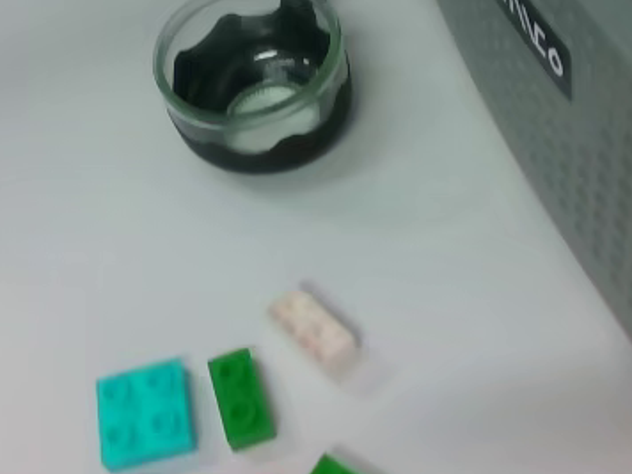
To reach the white block seen at (313,327), does the storage bin seen at (576,126) need to go left or right, judging by the image?
[A] right
[B] left
Answer: B
Does the white block seen at (313,327) measure under 3cm across?
[A] No
[B] Yes
Answer: B
left or right: which way does the storage bin seen at (576,126) go to reach the teacup?
[A] left
[B] right
Answer: A
